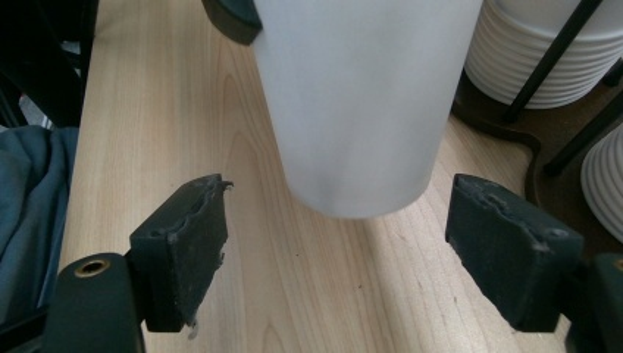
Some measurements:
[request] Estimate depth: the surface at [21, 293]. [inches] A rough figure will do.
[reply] approximately 7in
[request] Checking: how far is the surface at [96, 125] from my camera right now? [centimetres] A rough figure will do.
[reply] approximately 25cm
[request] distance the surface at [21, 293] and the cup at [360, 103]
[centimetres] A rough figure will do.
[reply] approximately 22cm
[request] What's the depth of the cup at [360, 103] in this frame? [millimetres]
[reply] approximately 93mm
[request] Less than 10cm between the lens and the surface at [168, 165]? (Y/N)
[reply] N
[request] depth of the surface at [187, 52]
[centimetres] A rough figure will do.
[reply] approximately 28cm
